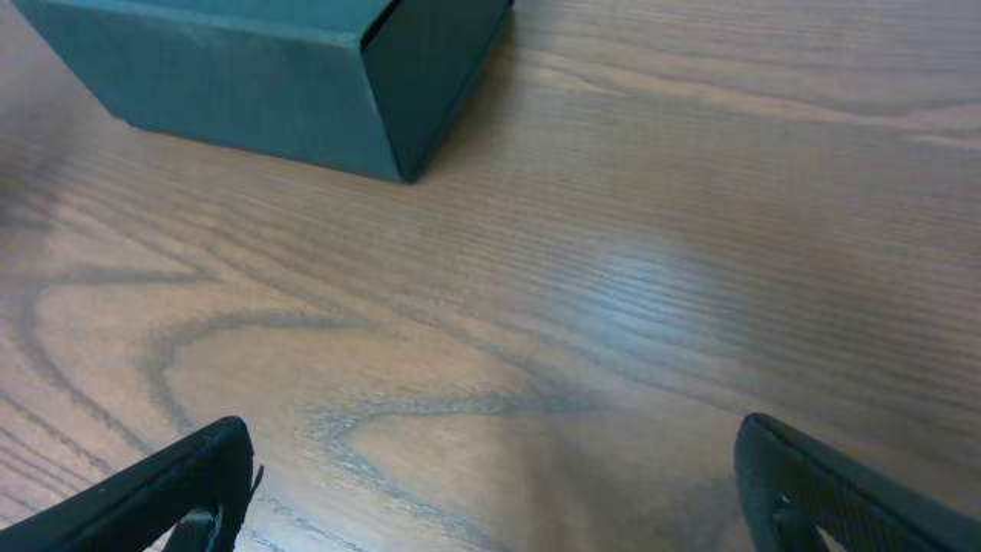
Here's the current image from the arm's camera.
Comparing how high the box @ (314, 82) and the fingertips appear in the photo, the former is higher.
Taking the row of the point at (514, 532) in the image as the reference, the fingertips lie above it.
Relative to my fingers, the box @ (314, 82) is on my left.
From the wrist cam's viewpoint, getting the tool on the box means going up.
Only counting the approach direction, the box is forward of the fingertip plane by 16.1 centimetres.
